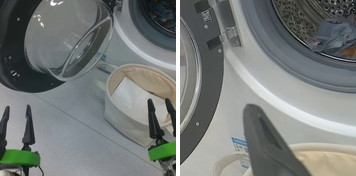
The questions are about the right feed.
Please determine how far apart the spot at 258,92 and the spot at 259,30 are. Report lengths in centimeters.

13.6 cm

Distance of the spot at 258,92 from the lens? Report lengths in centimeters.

58.8 cm

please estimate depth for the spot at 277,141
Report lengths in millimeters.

88 mm

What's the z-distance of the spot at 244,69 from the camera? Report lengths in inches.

23.1 in

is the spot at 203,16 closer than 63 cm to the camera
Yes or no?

Yes

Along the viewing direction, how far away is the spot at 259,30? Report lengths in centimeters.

52.1 cm

